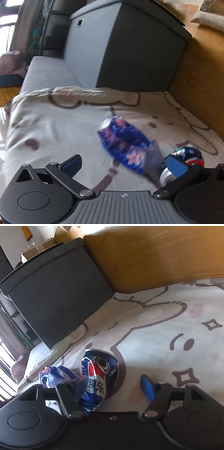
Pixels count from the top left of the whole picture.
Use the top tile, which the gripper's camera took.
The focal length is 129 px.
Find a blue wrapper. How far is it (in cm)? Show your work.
Location: (126, 146)
Edges: (100, 125), (159, 168)
Apparent span = sqrt((159 - 100)^2 + (168 - 125)^2) = 73 px
Actual span ≈ 13.2 cm
Distance = focal length * actual span / apparent span = 129 * 13.2 / 73 = 23.3 cm
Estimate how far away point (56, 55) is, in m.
0.793
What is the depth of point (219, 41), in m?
0.326
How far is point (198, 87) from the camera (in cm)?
45.5
